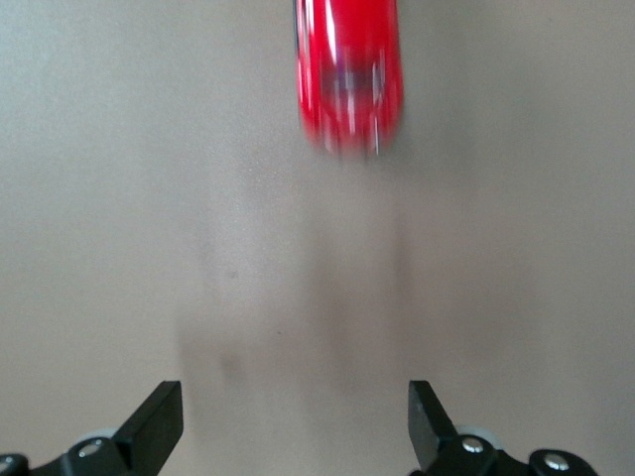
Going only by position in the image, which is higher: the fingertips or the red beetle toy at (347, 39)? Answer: the red beetle toy at (347, 39)
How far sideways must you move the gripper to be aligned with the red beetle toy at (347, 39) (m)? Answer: 0.021 metres right
